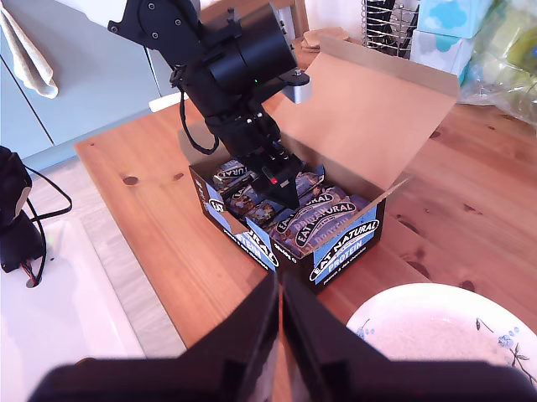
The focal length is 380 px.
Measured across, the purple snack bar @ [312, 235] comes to 1.1 in.
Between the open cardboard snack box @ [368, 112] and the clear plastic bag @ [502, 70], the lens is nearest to the open cardboard snack box.
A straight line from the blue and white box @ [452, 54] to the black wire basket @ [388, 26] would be 8.2 in long.
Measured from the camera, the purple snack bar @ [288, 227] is 17.7 in away.
